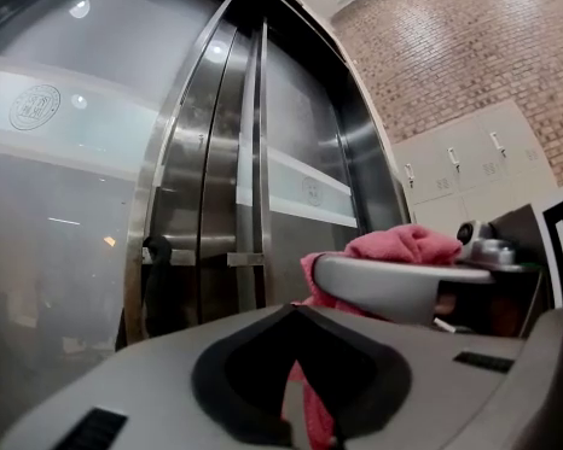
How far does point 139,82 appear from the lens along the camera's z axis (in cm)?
32.4

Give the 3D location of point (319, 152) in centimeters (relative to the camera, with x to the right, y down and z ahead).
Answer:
(18.7, -35.7, 84.3)

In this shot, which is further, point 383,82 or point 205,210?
point 383,82

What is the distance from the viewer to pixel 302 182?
27.29 inches

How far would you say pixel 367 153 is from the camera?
99.9 centimetres

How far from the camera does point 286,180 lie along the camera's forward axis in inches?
25.04

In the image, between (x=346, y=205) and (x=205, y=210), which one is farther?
(x=346, y=205)

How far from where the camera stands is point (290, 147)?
69.4cm

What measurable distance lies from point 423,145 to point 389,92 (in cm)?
100.5

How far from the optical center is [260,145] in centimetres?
44.6

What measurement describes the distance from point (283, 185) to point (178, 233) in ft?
1.25

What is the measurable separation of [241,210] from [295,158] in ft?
1.22

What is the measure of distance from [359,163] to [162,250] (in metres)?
1.11

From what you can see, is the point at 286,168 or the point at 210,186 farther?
the point at 286,168

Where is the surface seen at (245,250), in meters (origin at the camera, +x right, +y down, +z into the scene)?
(-0.087, 0.062, 0.438)

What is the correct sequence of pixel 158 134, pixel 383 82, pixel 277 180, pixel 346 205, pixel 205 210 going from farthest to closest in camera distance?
pixel 383 82, pixel 346 205, pixel 277 180, pixel 205 210, pixel 158 134

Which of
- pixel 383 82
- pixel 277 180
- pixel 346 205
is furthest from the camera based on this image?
pixel 383 82

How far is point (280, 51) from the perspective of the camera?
0.90 meters

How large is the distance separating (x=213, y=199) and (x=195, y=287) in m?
0.20

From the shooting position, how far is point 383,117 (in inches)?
57.55

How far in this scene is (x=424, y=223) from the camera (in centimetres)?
88.6

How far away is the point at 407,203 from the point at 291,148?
0.77 metres

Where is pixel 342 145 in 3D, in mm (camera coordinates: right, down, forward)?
(388, -508, 1062)
